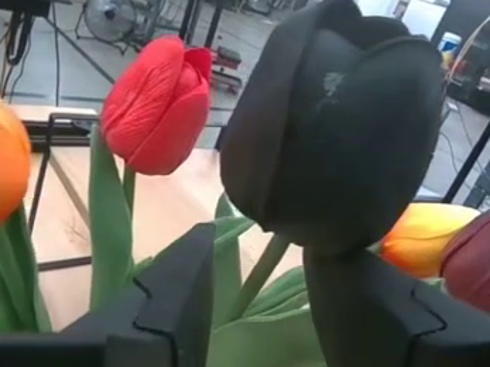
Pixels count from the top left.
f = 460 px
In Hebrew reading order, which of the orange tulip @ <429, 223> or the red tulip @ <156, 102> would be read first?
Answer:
The orange tulip
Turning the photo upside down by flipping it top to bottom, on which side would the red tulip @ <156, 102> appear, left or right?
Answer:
Left
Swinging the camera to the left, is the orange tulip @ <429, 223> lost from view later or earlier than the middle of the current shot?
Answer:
Earlier
